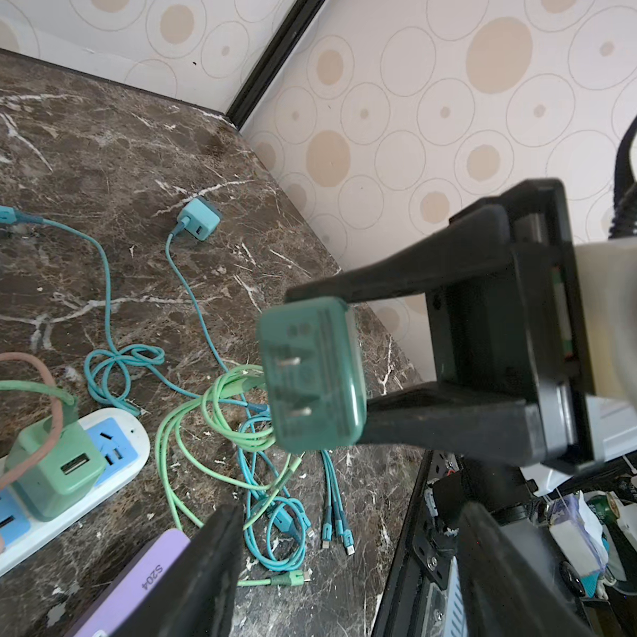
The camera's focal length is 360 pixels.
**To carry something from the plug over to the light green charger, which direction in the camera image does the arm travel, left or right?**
Left

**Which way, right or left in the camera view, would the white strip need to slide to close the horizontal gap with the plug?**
Right

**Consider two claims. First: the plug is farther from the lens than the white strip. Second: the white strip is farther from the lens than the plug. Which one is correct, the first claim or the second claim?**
The second claim

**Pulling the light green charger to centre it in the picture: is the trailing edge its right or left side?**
Left

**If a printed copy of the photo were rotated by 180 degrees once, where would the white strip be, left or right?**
Right

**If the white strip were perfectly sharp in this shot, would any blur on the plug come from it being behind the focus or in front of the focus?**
In front of the focus

